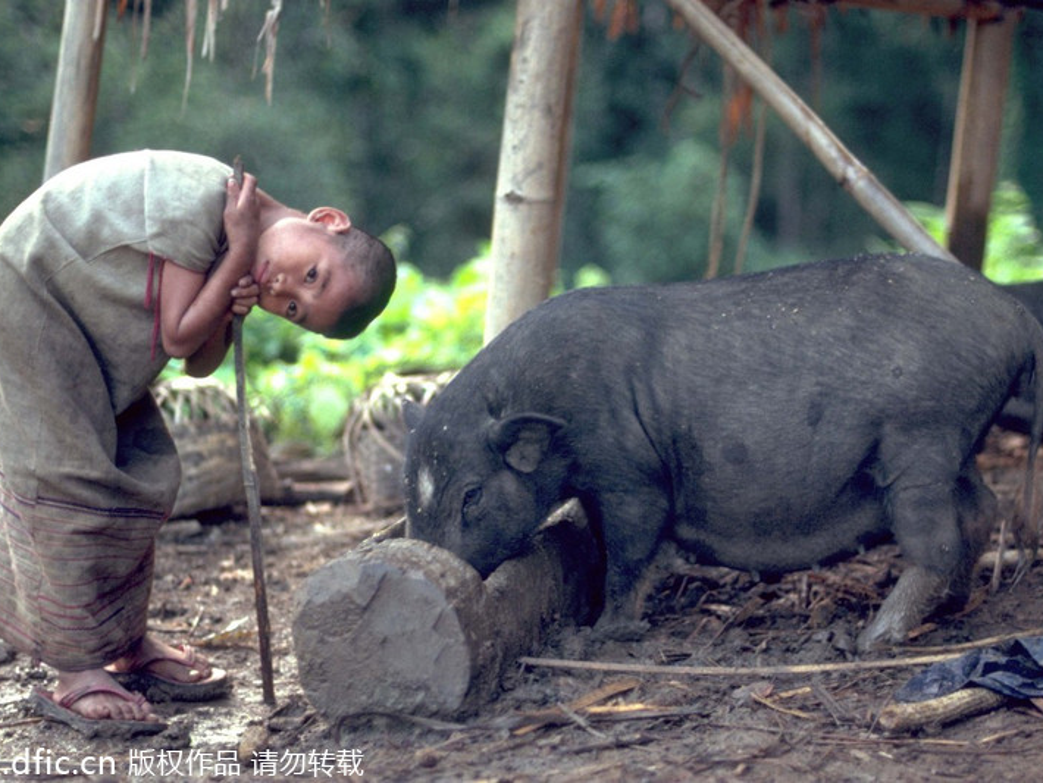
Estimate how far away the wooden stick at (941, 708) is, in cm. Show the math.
Endpoints: (876, 724), (1005, 698)
Physical size ≈ 29.8 cm
Size in pixels = √((1005 − 876)² + (724 − 698)²) = 132 px
Focal length ≈ 1300 px
Depth = focal length × physical size ÷ size in pixels = 1300 × 29.8 ÷ 132 = 293.5 cm
